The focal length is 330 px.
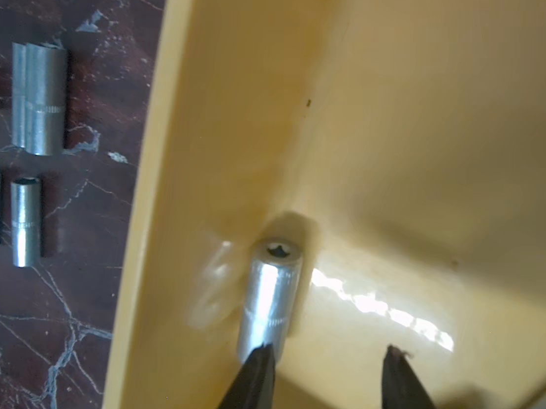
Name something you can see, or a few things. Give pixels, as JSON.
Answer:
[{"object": "storage box", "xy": [247, 89]}]

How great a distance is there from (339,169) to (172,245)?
6.3 centimetres

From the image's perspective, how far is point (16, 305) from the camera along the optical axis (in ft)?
0.785

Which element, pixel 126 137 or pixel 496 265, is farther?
pixel 126 137

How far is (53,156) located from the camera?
0.631ft

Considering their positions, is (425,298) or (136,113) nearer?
(425,298)

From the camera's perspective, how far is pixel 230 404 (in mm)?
77

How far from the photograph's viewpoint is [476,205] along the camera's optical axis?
0.105 m

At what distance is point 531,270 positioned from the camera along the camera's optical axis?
0.338 ft

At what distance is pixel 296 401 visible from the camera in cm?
16.0

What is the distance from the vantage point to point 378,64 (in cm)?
10.7

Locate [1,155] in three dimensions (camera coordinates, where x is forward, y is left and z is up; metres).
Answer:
(0.209, 0.148, 0.027)

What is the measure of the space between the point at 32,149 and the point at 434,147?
0.599 ft

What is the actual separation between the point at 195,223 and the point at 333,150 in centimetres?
5.5

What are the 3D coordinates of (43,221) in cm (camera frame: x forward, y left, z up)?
(20.9, 12.6, -0.7)

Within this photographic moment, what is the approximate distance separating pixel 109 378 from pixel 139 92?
109mm

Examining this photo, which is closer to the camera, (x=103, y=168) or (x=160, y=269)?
(x=160, y=269)

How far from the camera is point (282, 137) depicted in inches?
4.75
